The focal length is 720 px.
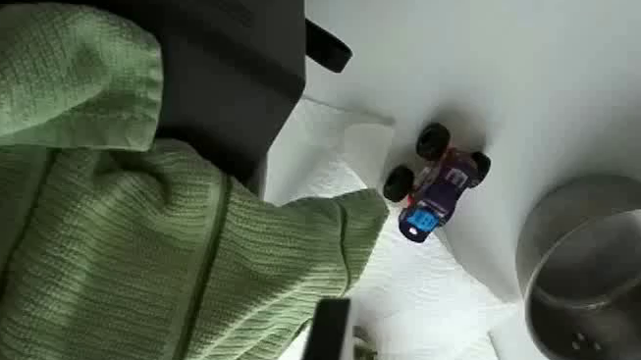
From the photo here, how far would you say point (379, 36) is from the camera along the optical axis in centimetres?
50.2

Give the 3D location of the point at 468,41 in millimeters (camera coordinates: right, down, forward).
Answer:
(104, -96, 503)

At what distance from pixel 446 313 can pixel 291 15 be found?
0.314 m

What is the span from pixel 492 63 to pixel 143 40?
0.964ft

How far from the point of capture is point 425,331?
2.000ft

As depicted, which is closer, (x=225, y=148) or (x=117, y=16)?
(x=117, y=16)

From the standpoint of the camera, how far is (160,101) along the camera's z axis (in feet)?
1.013

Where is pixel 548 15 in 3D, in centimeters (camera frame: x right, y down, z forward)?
(15.8, -11.4, 49.5)

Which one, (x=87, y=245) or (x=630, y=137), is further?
(x=630, y=137)

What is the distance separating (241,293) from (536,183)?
321 mm

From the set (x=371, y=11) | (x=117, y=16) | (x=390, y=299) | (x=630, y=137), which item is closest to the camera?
(x=117, y=16)

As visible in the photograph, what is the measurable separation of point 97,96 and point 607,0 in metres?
0.356

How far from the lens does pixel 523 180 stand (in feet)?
1.819

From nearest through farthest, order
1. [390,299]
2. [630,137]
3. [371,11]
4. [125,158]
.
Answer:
[125,158]
[371,11]
[630,137]
[390,299]

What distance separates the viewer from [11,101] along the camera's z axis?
25.8 centimetres

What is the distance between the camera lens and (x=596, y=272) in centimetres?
59.2

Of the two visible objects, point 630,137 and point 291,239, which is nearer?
point 291,239

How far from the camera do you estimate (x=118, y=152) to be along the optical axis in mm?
309

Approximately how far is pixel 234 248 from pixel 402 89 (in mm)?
244

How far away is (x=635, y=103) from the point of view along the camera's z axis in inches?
20.64

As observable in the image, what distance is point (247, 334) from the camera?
0.316 metres

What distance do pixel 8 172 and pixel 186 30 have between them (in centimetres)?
8.7

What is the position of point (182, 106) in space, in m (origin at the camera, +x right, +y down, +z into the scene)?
(-0.056, -0.030, 0.310)
